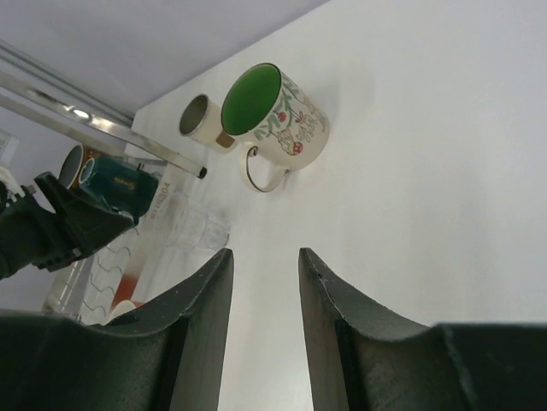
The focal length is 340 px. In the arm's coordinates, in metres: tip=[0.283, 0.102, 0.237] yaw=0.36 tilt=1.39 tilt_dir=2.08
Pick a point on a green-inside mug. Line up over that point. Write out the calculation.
Green-inside mug: at (268, 115)
Spot straight below the gripper: (421, 316)
Offset right in the picture: about -0.094 m
Offset up in the picture: about 0.215 m
Picture right, in the arm's axes = (cos(yaw), sin(yaw)) = (cos(0.36), sin(0.36)) = (0.936, 0.352)
Picture up, in the arm's axes = (-sin(yaw), cos(yaw)) = (-0.352, 0.936)
Move = offset right * picture right + offset up * picture up = -0.094 * (0.936, 0.352) + 0.215 * (-0.352, 0.936) = (-0.164, 0.168) m
Goal = tip + move = (0.283, 0.102) + (-0.164, 0.168) = (0.119, 0.270) m
Distance to move = sqrt((-0.164)^2 + 0.168^2) = 0.235 m
Lined up before moving (within 0.02 m)? 0.235 >= 0.02, so no
